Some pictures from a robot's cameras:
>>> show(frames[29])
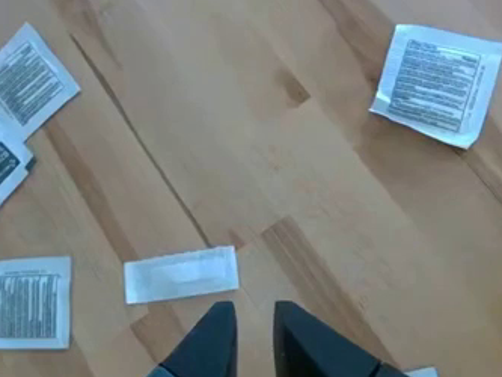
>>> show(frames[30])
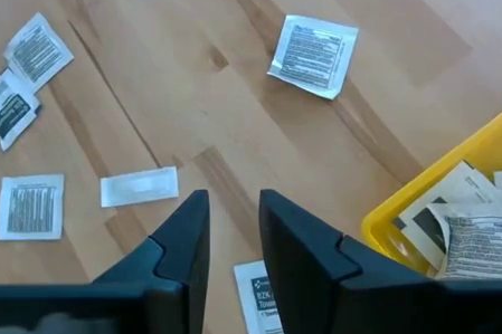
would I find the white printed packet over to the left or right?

left

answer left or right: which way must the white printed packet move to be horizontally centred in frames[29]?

left

